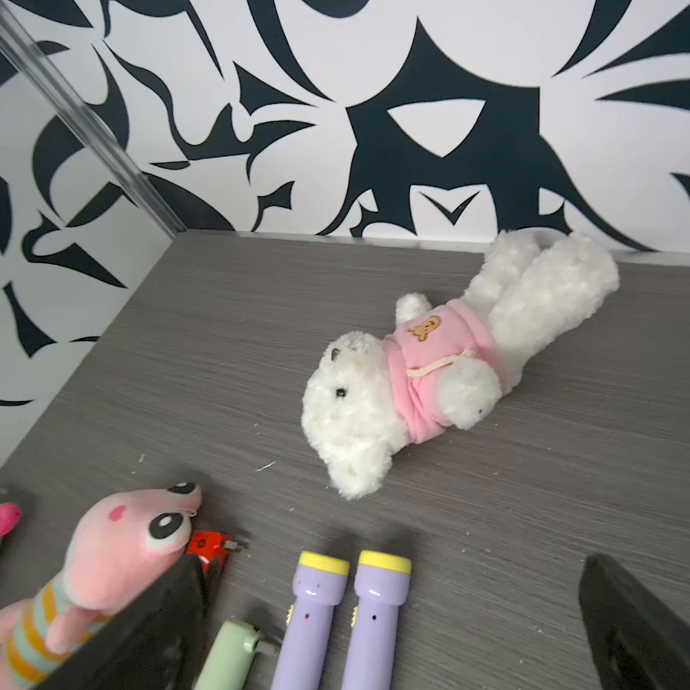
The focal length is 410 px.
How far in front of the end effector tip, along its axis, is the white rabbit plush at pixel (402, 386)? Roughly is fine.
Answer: 24 cm ahead.
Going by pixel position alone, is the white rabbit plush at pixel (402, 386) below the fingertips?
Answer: No.
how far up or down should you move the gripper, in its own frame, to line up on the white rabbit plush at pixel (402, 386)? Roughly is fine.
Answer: You'd move 11 cm down.
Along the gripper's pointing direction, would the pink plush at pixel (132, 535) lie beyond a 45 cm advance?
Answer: no
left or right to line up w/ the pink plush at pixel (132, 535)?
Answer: Left.
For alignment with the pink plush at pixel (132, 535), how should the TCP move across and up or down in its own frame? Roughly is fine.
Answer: It's 25 cm left and 23 cm down.
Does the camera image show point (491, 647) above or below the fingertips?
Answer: Point (491, 647) appears below the fingertips in the camera image.
